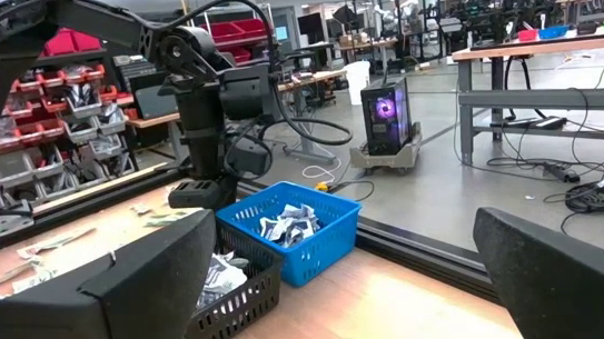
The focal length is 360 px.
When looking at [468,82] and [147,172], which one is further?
[468,82]

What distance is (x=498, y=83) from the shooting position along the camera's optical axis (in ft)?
7.978

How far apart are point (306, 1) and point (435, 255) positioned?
4.357m

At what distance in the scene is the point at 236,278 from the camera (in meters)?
0.363

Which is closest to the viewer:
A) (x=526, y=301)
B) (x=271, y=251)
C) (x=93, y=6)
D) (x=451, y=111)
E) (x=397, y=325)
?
(x=526, y=301)

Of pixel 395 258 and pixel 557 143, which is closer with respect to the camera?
pixel 395 258

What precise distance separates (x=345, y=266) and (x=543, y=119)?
2693mm

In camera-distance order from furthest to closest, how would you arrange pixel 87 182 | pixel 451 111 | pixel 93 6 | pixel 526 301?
pixel 451 111 → pixel 87 182 → pixel 93 6 → pixel 526 301

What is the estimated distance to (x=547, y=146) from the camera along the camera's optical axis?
2.542 meters

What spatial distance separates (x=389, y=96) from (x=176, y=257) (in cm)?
245.1

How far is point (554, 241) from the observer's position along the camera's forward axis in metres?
0.078

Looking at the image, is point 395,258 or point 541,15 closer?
point 395,258

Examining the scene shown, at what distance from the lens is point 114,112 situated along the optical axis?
2.119 meters

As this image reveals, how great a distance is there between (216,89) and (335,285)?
0.277m

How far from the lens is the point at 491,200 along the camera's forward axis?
6.628 feet

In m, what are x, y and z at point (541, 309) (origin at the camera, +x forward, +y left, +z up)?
(0.079, -0.053, -0.031)

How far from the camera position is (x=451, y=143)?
294.1cm

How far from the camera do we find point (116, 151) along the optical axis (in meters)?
2.099

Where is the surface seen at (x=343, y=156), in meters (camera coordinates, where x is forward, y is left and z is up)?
(3.003, -0.345, 0.112)

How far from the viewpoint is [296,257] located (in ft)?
1.200

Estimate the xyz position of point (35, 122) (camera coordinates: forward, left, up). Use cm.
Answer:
(193.8, 143.0, 25.1)

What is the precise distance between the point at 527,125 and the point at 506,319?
2.560 m

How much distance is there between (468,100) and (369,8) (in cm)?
238.6
